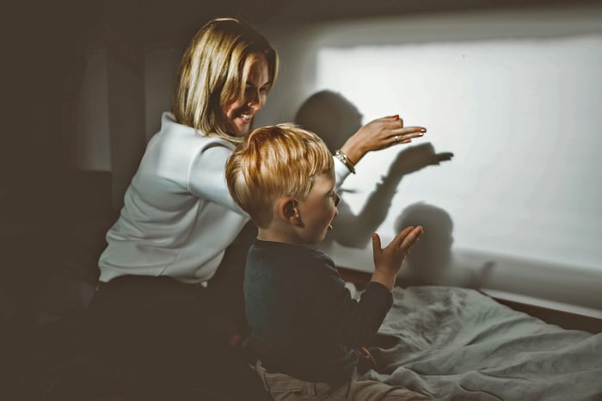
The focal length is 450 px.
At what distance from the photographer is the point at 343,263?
103cm

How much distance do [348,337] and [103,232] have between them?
65 centimetres

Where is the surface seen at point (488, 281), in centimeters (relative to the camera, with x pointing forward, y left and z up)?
(101, -42, -18)

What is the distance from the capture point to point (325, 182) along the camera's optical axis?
605mm

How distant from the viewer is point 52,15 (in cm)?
99

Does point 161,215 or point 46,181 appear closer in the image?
point 161,215

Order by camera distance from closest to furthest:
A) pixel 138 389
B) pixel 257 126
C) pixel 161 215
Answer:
pixel 138 389 < pixel 161 215 < pixel 257 126

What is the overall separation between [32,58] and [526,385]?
1142 millimetres

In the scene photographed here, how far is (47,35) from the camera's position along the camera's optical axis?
3.31ft

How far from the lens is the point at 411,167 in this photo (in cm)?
102

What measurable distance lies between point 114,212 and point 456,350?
2.67 feet

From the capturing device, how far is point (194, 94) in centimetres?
78

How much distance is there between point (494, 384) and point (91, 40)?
105cm

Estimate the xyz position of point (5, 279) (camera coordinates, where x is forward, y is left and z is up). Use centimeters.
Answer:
(90, 58, -16)

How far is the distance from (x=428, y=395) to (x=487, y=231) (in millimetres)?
442

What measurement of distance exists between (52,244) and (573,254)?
1085 millimetres

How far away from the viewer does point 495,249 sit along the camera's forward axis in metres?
1.01

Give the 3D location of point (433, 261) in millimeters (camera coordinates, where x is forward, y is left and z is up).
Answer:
(1032, -302, -138)

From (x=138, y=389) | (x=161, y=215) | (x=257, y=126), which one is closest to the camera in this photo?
(x=138, y=389)

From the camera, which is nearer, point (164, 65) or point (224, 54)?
point (224, 54)

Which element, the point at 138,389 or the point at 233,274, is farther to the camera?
the point at 233,274

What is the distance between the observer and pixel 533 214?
967mm

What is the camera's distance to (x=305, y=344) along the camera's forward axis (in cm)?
62
